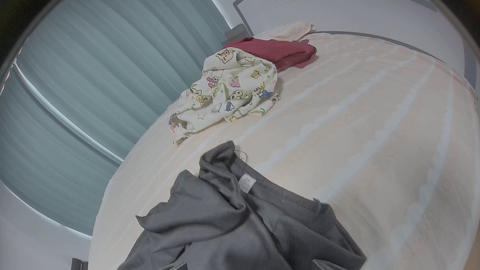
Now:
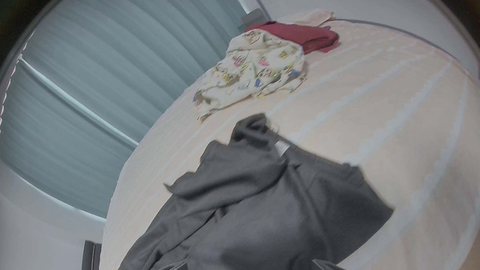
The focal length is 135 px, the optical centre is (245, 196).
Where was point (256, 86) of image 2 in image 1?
[228, 110]
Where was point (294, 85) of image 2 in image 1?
[265, 107]
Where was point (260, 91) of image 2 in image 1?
[231, 115]
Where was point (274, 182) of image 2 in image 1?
[237, 225]
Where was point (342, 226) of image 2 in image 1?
out of view
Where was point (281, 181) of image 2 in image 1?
[243, 224]
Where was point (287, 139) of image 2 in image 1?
[255, 170]
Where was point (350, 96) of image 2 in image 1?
[324, 117]
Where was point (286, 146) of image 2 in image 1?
[253, 180]
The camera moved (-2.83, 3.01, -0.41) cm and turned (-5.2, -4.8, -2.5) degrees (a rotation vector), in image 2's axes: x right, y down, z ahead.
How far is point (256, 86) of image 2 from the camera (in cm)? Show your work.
In image 1: (228, 110)
Lens distortion: too large to triangulate
Depth by eye: about 22.3 cm
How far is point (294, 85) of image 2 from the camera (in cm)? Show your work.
In image 1: (265, 107)
Lens distortion: too large to triangulate
Depth by eye: about 20.2 cm
